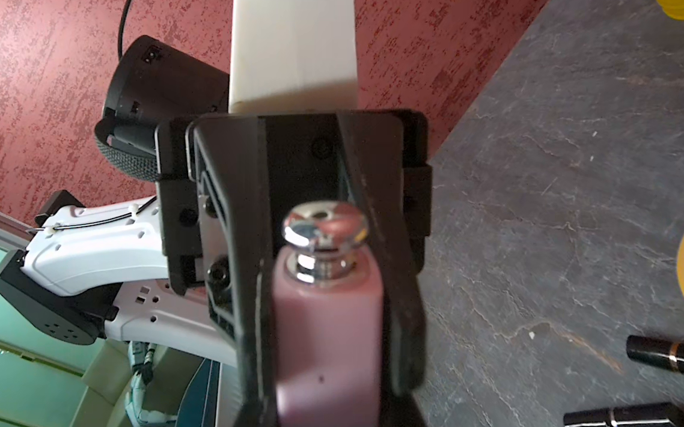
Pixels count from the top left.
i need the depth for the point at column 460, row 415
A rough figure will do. 45 cm.
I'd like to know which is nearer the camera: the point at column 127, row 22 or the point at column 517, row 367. The point at column 517, row 367.
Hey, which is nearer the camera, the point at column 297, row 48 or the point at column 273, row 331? The point at column 273, row 331.
